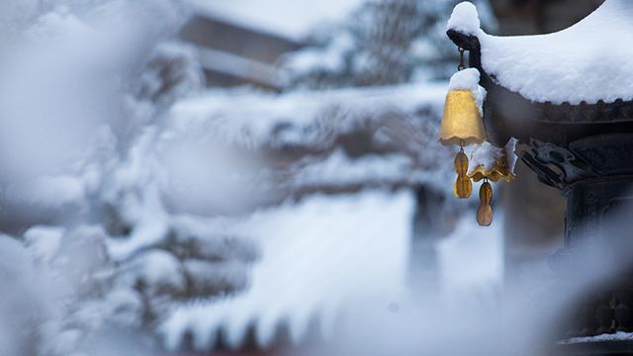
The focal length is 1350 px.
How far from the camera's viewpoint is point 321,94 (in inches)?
604

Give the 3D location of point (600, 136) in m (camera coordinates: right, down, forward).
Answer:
(1.13, -0.16, 5.36)

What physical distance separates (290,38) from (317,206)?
9637 mm

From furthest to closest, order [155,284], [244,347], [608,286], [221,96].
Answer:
[221,96] > [244,347] > [155,284] > [608,286]

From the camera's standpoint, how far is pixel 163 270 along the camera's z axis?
1027cm

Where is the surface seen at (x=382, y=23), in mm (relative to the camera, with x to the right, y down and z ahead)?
(868, -2042, 17844)

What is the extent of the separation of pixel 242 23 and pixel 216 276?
528 inches

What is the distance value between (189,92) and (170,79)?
1.18 feet

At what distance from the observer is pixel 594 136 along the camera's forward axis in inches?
211

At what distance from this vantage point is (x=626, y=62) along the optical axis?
17.3 ft

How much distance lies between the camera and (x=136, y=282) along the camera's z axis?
32.5 feet

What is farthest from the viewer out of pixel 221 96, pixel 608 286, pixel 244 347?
pixel 221 96

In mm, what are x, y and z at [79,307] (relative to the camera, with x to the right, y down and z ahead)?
(-1560, 850, 8906)

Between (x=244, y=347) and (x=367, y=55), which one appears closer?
(x=244, y=347)

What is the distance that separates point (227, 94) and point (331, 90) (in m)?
1.43

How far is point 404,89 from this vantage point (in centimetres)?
1465

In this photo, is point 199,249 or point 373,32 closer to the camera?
point 199,249

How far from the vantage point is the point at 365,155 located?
13797 mm

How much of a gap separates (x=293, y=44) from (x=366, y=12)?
200 inches

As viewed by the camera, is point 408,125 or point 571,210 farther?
point 408,125

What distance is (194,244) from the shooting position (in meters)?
11.1

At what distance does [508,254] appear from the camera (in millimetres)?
13703

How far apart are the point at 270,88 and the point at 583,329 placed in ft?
60.4
